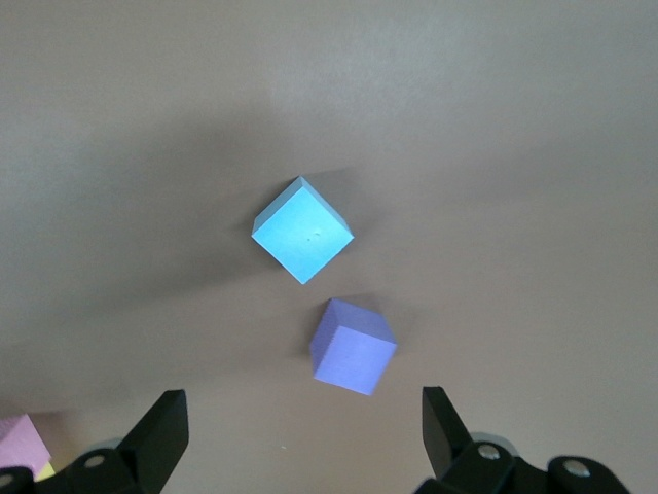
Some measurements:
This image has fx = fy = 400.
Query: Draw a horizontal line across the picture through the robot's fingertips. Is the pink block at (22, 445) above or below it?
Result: Below.
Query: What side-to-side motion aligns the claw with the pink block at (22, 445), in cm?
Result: 30.3 centimetres to the left.
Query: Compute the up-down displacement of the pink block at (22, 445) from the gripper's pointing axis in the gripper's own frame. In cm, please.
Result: 16.8 centimetres down.
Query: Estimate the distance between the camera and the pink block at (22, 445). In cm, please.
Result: 40.4 centimetres.
